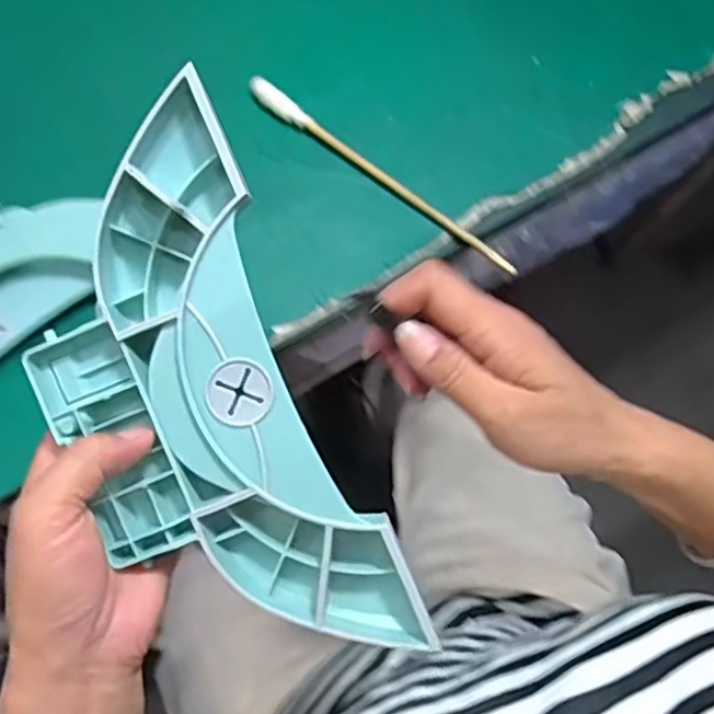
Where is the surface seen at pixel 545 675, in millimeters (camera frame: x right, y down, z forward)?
(72, 122, 275)

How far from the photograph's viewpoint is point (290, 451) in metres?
0.304

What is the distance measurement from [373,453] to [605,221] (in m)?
0.339

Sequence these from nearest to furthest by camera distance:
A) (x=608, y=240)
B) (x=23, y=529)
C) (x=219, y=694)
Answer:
(x=23, y=529), (x=219, y=694), (x=608, y=240)

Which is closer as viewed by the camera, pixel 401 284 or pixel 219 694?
pixel 401 284

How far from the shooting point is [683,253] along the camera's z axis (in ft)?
4.861

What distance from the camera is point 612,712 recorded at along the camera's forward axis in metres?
0.246

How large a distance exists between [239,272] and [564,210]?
0.461 metres

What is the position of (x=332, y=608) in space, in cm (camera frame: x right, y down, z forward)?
(-1.1, 11.2, 31.9)

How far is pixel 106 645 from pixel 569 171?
40.5 centimetres

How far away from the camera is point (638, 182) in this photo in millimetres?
719

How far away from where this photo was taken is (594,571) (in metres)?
0.589

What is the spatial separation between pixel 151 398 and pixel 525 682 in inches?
7.34

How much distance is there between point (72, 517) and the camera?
27.4 centimetres

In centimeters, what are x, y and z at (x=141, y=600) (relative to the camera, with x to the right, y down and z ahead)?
(-9.1, 10.3, 30.2)

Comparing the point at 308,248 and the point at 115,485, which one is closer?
the point at 115,485

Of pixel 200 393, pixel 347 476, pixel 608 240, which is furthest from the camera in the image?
pixel 608 240

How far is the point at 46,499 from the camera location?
0.885 feet

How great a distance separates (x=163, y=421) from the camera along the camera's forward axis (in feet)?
0.989

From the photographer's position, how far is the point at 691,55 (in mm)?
523

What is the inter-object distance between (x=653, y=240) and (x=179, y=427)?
3.612 feet

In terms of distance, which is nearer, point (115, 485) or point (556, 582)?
point (115, 485)

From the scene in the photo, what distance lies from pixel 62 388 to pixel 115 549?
73 millimetres
